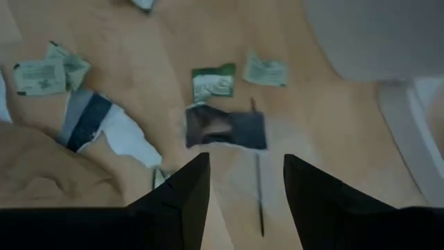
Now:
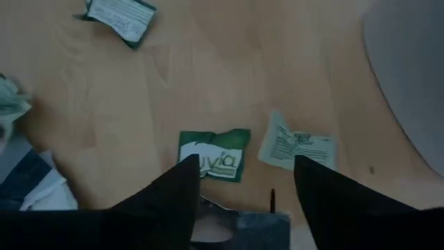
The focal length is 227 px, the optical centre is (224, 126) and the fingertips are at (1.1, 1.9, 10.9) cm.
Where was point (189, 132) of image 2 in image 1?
[197, 69]
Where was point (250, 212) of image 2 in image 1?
[240, 113]
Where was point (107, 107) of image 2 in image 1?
[137, 59]
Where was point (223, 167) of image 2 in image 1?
[221, 87]
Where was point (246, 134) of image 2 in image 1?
[233, 66]
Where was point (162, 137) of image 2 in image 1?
[179, 74]
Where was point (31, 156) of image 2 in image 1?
[96, 96]
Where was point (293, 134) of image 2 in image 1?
[261, 62]
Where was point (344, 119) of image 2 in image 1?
[290, 50]
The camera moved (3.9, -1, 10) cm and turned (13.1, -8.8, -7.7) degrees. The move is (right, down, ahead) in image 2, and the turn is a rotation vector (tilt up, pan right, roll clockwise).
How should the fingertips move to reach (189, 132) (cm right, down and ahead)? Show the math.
Same point in image 1: (197, 69)
Lens distortion: small
With the camera's turn undone = (197, 69) rotated by (-13.1, 8.8, 7.7) degrees = (237, 121)
Shift in x = 237 - 189 = 48 px
Pixels from centre = 237 - 224 = 13 px
Depth = (focal length * move right - pixels from centre * move ahead) / shift = (227 * 3.9 - 13 * 10) / 48 = (885.3 - 130) / 48 = 755.3 / 48 = 15.7 cm
Right of the camera = (x - centre x) * depth / focal length = (189 - 224) * 15.7 / 227 = -2.4 cm
Down from the camera = (y - centre y) * depth / focal length = (132 - 126) * 15.7 / 227 = 0.4 cm
From the fingertips = (right, down, depth) - fingertips = (-2.4, 0.4, 15.7) - (1.1, 1.9, 10.9) = (-3.5, -1.5, 4.8) cm
If I closed now, would that point be between the fingertips? no
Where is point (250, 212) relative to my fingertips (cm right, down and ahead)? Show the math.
Same point in image 1: (240, 113)
Lens distortion: small
With the camera's turn undone = (240, 113) rotated by (-13.1, 8.8, 7.7) degrees = (274, 170)
Shift in y = 170 - 212 = -42 px
Pixels from centre = 170 - 126 = 44 px
Depth = (focal length * move down - pixels from centre * move ahead) / shift = (227 * (-1) - 44 * 10) / (-42) = (-227 - 440) / (-42) = -667 / (-42) = 15.9 cm
Right of the camera = (x - centre x) * depth / focal length = (250 - 224) * 15.9 / 227 = 1.8 cm
Down from the camera = (y - centre y) * depth / focal length = (212 - 126) * 15.9 / 227 = 6.0 cm
From the fingertips = (right, down, depth) - fingertips = (1.8, 6.0, 15.9) - (1.1, 1.9, 10.9) = (0.7, 4.1, 5.0) cm
If I closed now, would that point be between the fingertips? no
